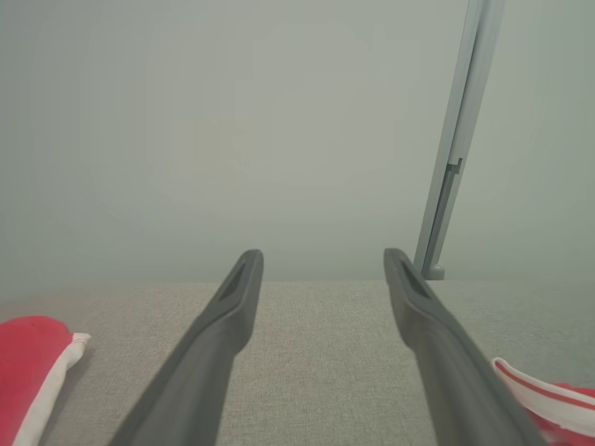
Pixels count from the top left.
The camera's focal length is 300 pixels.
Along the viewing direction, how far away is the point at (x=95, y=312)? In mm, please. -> 326mm
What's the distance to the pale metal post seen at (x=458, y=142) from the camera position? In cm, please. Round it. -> 62cm
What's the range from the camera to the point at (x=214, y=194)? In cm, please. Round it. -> 61cm
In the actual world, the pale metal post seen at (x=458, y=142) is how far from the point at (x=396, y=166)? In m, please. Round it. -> 0.15m
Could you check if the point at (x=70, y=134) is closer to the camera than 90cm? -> yes
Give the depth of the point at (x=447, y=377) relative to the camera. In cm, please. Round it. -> 6cm
